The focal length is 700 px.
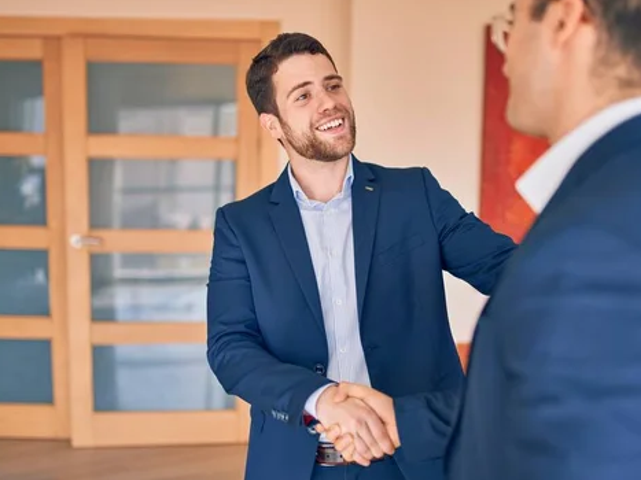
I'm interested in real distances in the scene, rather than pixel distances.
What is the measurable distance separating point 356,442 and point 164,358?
3.00 meters

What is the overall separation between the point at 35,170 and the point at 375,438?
336cm

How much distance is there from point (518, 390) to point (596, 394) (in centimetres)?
7

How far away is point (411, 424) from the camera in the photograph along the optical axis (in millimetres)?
1156

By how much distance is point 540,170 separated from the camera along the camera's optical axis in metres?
0.73

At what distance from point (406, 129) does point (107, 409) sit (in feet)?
7.54

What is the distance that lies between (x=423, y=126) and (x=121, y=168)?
65.6 inches

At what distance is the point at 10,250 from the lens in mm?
4030

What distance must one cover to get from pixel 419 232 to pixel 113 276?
2.86 meters

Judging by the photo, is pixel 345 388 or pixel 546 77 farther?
pixel 345 388

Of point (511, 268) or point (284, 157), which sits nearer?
point (511, 268)

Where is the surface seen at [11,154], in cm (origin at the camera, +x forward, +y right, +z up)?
(396, -170, 47)

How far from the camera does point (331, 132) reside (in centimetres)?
151

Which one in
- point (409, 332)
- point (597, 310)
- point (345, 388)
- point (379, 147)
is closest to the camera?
point (597, 310)

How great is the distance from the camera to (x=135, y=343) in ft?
13.0

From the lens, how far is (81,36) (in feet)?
12.3

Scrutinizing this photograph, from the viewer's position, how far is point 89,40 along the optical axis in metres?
3.76

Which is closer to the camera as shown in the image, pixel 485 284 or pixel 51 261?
pixel 485 284

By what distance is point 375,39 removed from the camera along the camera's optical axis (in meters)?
3.43

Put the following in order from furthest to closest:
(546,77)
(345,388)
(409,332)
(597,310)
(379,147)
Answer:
(379,147) > (409,332) > (345,388) > (546,77) > (597,310)

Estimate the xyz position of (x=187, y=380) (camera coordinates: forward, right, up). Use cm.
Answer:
(403, -76, -80)

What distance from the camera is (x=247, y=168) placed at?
3.85m

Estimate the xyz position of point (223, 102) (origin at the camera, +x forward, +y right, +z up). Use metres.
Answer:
(3.86, -0.53, 0.75)
